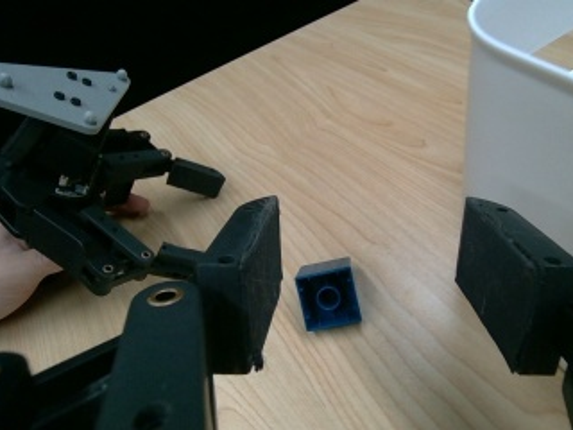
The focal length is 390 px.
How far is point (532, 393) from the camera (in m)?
0.184
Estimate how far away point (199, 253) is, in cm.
23.9
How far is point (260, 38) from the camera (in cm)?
77.1
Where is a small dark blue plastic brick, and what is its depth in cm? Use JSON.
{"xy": [324, 285], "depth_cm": 21.5}
